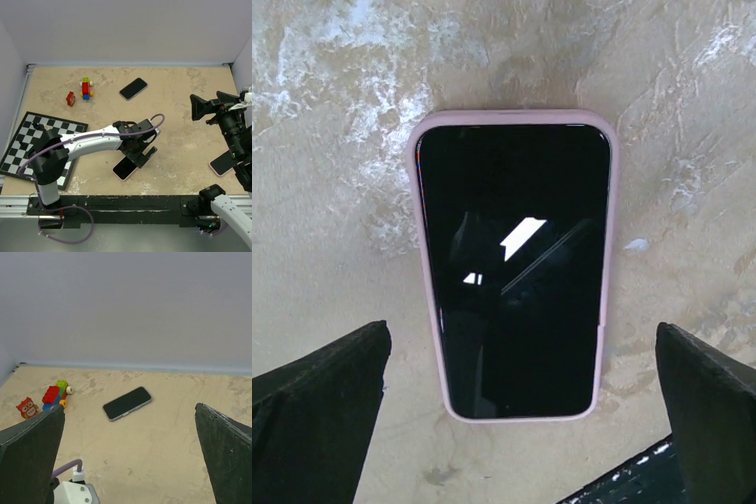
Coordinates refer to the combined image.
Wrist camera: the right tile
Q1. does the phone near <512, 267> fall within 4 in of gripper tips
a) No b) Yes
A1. b)

